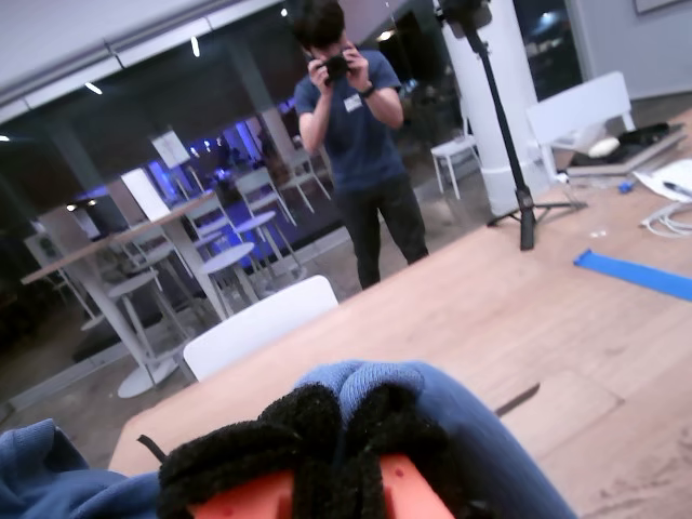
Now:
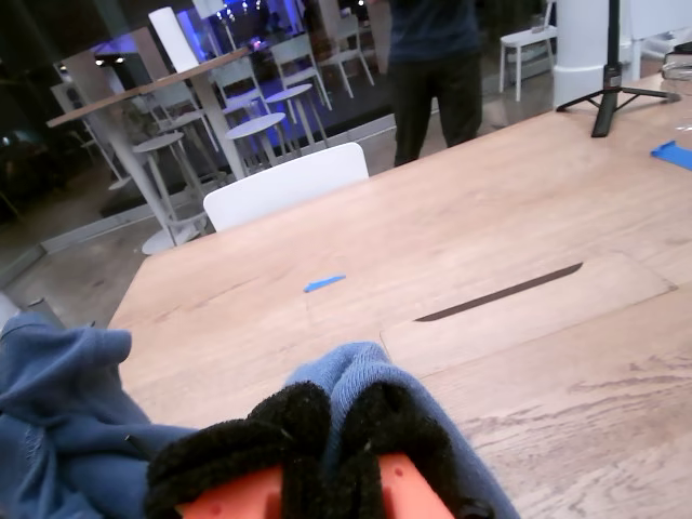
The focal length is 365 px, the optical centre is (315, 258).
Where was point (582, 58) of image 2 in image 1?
[502, 161]
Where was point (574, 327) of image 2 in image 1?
[546, 456]
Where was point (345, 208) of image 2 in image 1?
[321, 340]
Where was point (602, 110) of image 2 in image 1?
[524, 226]
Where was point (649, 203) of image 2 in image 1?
[582, 314]
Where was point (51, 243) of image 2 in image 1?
[19, 399]
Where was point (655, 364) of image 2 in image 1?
[621, 488]
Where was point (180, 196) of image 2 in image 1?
[155, 328]
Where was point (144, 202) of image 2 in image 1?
[118, 341]
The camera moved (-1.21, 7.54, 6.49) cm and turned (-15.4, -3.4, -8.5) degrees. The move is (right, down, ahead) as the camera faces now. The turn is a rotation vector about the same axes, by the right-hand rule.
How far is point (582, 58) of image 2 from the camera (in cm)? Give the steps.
In image 1: (502, 161)
Lens distortion: small
Corrected for the turn = (502, 161) rotated by (15.4, 3.4, 8.5) degrees = (575, 76)
Shift in y = 76 - 58 = 18 px
Pixels from centre = 76 - 258 = -182 px
Depth = (focal length * move down - pixels from centre * move ahead) / shift = (365 * 7.54 - (-182) * 6.49) / 18 = (2752.1 - (-1181.18)) / 18 = 3933.28 / 18 = 218.5 cm
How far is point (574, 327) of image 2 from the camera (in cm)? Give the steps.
In image 1: (546, 456)
Lens distortion: small
Corrected for the turn = (546, 456) rotated by (15.4, 3.4, 8.5) degrees = (527, 377)
Shift in y = 377 - 327 = 50 px
Pixels from centre = 377 - 258 = 119 px
Depth = (focal length * move down - pixels from centre * move ahead) / shift = (365 * 7.54 - 119 * 6.49) / 50 = (2752.1 - 772.31) / 50 = 1979.79 / 50 = 39.6 cm
